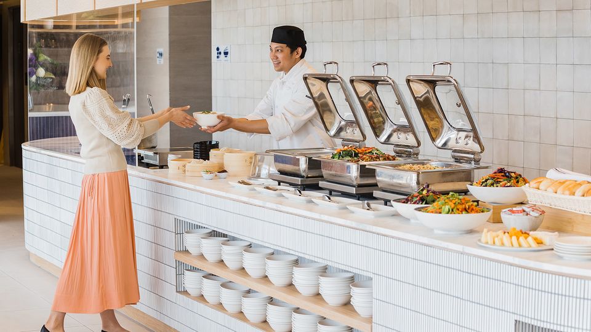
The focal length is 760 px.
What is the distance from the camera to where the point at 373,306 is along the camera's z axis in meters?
2.88

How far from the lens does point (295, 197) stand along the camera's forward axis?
347cm

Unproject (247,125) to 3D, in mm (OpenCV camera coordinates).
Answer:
(-293, -248, 4586)

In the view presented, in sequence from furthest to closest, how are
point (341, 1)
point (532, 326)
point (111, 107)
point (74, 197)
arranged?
1. point (341, 1)
2. point (74, 197)
3. point (111, 107)
4. point (532, 326)

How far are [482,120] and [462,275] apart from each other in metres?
2.93

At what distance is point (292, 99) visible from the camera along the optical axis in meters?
4.63

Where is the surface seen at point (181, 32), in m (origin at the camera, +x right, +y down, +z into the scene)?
(-1.29, -1.52, 8.59)

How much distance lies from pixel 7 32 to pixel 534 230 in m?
13.3

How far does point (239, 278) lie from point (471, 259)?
1.46m

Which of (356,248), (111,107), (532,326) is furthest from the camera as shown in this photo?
(111,107)

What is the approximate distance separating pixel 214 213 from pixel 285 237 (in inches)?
25.1

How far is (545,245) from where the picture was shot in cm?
244

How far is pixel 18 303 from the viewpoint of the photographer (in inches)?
202

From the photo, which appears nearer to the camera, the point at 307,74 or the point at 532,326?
the point at 532,326

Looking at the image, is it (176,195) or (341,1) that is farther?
(341,1)

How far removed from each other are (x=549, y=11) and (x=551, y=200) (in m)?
2.36

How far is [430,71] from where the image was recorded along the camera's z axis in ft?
18.1

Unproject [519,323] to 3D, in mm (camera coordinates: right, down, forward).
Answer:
(708, 496, 2387)

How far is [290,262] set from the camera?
349 centimetres

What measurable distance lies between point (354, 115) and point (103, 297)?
167 centimetres

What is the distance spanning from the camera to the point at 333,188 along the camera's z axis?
355 cm

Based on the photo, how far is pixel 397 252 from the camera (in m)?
2.77

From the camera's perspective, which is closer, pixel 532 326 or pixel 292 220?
pixel 532 326
